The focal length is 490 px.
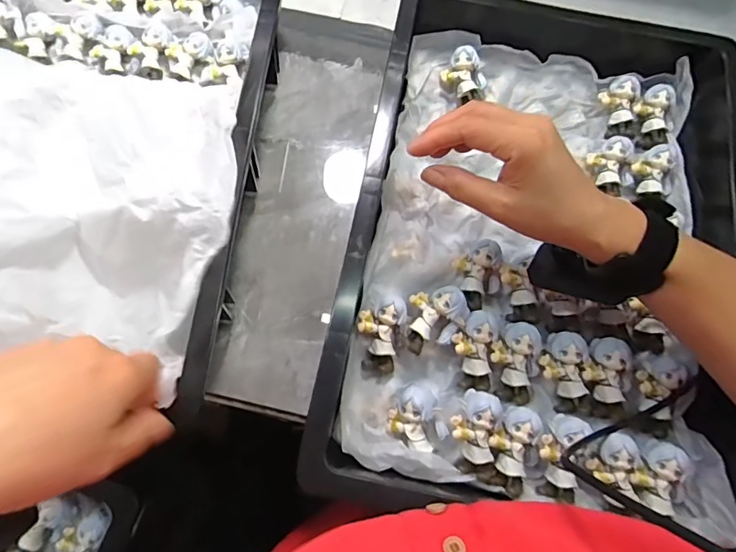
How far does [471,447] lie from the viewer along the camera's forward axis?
366mm

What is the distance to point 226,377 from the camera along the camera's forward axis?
0.41m

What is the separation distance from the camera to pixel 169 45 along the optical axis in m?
0.44

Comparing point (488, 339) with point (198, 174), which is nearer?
point (198, 174)

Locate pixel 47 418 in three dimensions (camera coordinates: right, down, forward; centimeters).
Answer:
(-13.1, 5.8, 19.4)

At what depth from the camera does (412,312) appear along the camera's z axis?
0.40 meters

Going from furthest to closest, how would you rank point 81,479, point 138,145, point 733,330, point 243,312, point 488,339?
point 243,312
point 488,339
point 138,145
point 733,330
point 81,479

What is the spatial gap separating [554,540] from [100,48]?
0.52 m

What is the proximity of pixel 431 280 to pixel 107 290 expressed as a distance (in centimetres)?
25.3

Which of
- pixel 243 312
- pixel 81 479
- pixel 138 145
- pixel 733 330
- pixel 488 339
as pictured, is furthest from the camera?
pixel 243 312

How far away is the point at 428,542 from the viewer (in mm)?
267

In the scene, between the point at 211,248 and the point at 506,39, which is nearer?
the point at 211,248

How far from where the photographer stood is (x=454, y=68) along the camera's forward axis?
1.508ft

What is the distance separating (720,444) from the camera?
1.127 ft

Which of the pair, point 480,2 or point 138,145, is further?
point 480,2

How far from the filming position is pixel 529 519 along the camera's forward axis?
0.28 metres

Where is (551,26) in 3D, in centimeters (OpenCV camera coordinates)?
(16.6, -22.7, 44.5)

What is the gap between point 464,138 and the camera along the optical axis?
1.028 feet

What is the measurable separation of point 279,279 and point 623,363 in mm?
284

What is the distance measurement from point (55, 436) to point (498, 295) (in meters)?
0.33

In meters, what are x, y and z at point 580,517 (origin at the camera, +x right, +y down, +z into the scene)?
(0.115, 0.131, 0.277)

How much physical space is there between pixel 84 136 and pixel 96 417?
229 mm

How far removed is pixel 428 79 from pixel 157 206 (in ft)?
0.96
